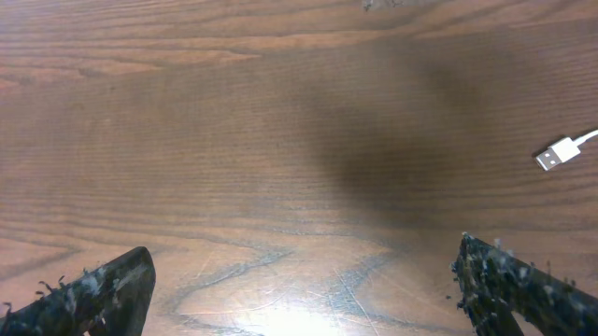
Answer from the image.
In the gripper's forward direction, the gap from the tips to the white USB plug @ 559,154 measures 5.1 inches.
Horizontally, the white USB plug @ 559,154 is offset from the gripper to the right.
